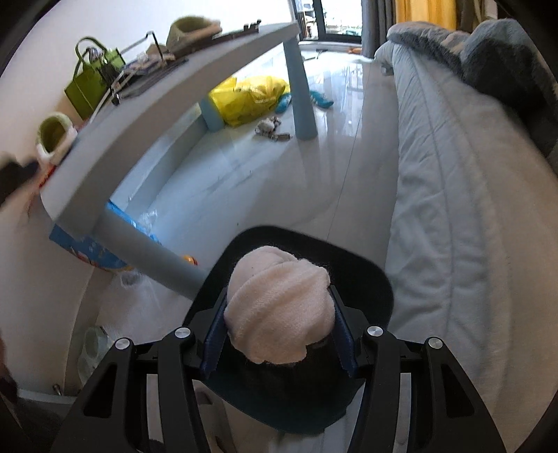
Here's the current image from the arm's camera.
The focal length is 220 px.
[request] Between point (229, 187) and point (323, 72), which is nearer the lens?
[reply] point (229, 187)
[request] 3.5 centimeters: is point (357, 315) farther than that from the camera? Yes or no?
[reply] yes
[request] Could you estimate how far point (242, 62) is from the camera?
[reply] approx. 28.0 centimeters
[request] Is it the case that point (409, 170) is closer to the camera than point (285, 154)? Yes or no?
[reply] yes
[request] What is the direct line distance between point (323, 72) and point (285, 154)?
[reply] approx. 87.5 centimeters
